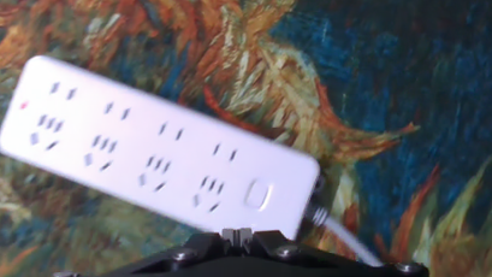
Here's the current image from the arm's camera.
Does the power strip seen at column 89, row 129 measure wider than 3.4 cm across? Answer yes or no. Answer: Yes
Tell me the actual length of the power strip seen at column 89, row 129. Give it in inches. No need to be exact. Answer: That's around 9 in.
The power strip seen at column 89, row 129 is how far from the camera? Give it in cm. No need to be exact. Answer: About 39 cm from the camera.
